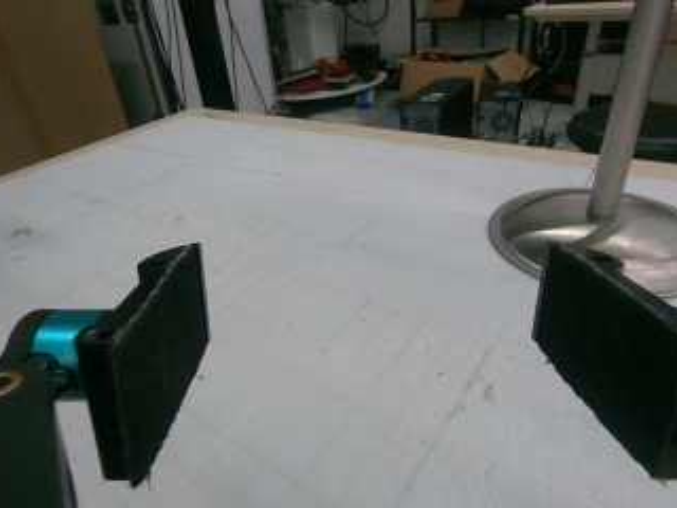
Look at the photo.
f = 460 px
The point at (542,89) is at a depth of 2.377 metres.
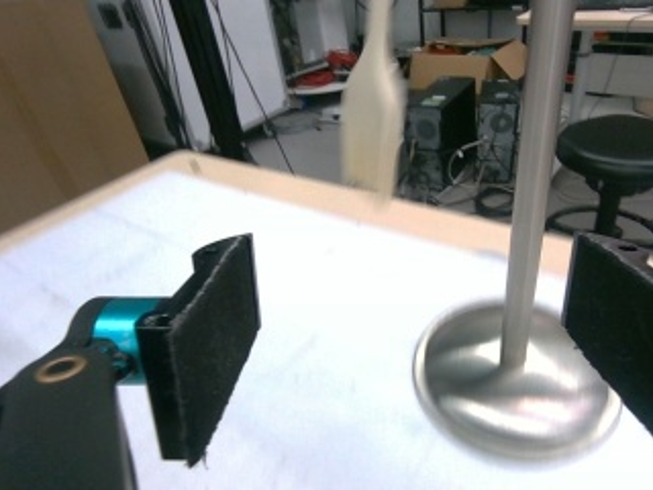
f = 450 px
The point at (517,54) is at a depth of 2.372 metres.
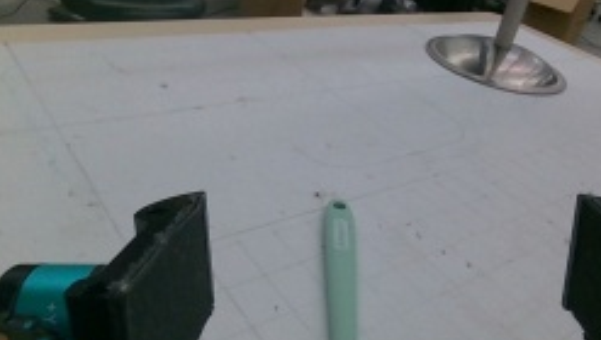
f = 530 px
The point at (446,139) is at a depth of 0.380 metres.
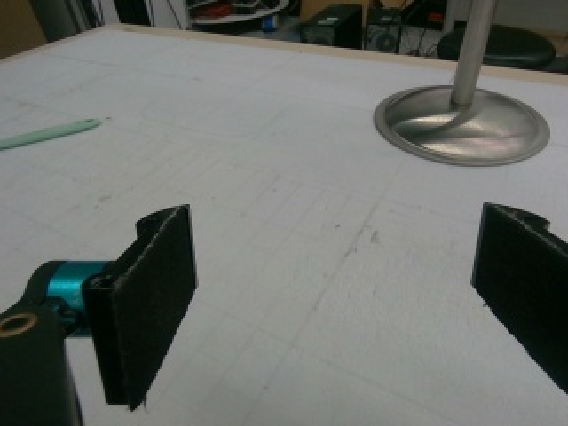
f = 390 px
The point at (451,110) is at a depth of 0.330 metres.
